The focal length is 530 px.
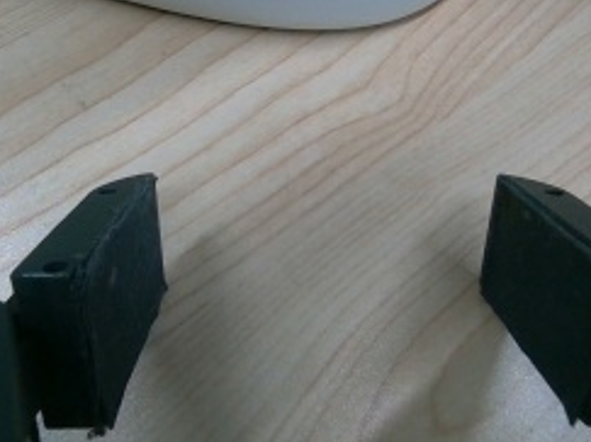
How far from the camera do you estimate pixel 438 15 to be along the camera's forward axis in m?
0.141

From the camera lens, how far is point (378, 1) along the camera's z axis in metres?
0.128

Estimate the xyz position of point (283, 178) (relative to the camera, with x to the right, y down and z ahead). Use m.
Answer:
(-0.003, -0.009, 0.117)

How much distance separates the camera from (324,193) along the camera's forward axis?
0.116 metres

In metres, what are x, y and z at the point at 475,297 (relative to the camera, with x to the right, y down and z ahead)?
(0.036, 0.015, 0.106)

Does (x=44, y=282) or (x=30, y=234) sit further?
(x=30, y=234)

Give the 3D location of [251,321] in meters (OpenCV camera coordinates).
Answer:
(-0.009, 0.020, 0.103)

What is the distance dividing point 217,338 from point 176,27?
3.25 inches

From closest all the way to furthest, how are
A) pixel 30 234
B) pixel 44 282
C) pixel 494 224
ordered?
pixel 44 282 → pixel 494 224 → pixel 30 234

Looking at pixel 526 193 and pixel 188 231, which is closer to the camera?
pixel 526 193

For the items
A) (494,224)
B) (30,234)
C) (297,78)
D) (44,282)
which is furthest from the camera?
(297,78)

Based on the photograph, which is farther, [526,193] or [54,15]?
[54,15]

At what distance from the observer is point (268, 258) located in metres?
0.109

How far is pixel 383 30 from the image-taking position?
13.8 centimetres

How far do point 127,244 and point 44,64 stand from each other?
7.5 centimetres

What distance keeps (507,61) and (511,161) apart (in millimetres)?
30

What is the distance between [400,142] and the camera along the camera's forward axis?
0.122 metres

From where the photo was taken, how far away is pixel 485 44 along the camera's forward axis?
0.136 metres

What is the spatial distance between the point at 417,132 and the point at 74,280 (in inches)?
3.38

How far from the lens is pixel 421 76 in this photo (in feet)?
0.431

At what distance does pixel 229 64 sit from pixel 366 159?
42 mm

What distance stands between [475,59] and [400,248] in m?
0.057

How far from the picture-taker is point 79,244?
71 mm
